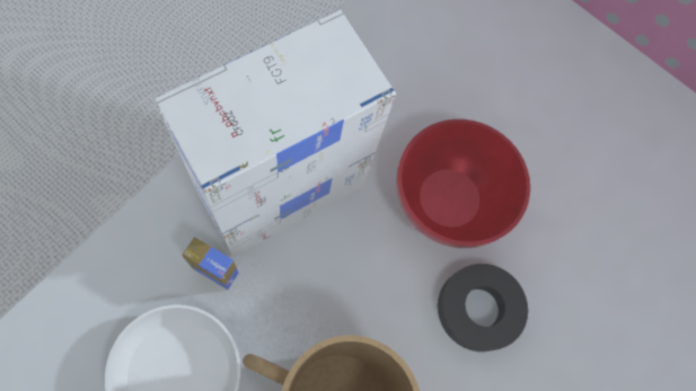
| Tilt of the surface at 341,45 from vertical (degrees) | 90 |
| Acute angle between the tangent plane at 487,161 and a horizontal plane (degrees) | 56 |
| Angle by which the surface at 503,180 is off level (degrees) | 60 |
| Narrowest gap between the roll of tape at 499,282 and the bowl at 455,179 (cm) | 1.5 |
